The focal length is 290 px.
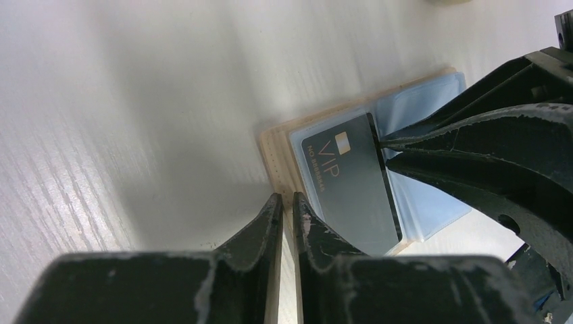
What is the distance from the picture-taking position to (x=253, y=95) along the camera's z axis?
0.14 metres

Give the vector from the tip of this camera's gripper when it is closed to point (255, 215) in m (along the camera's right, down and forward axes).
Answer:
(-0.016, 0.008, -0.002)

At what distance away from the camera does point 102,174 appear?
0.383 ft

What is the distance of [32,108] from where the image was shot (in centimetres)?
10.6

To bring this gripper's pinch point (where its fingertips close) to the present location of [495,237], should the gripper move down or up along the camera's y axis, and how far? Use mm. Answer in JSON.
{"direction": "down", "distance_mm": 46}

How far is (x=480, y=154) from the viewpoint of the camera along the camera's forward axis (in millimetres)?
110

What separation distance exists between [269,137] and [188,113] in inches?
1.57

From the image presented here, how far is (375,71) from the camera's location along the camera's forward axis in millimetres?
178

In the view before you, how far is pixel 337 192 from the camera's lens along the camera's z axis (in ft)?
0.52

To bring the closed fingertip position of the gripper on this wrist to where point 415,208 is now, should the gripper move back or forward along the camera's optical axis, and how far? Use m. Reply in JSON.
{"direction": "forward", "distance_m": 0.039}

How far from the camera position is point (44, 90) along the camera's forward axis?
10.7cm

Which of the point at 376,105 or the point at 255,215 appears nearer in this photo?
the point at 255,215

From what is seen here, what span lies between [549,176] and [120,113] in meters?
0.15

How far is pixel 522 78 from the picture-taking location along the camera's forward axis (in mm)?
120

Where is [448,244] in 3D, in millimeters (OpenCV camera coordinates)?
(118, 62, 219)

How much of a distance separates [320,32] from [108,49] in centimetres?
10.3

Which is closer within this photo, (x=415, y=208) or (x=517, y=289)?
(x=517, y=289)

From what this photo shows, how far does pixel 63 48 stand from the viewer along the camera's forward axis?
0.359 ft

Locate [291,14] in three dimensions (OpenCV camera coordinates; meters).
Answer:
(0.000, -0.077, 0.151)

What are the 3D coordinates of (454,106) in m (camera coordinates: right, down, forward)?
(0.086, -0.030, 0.154)

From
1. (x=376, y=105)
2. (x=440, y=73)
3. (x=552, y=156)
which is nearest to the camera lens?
(x=552, y=156)

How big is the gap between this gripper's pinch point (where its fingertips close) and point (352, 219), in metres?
0.04

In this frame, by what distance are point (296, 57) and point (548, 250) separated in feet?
0.43

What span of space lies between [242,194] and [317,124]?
0.05 m

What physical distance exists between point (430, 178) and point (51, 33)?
17.1cm

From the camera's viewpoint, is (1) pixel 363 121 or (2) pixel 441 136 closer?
(2) pixel 441 136

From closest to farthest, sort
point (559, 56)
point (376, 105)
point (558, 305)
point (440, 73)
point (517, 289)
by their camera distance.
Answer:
point (517, 289), point (559, 56), point (376, 105), point (440, 73), point (558, 305)
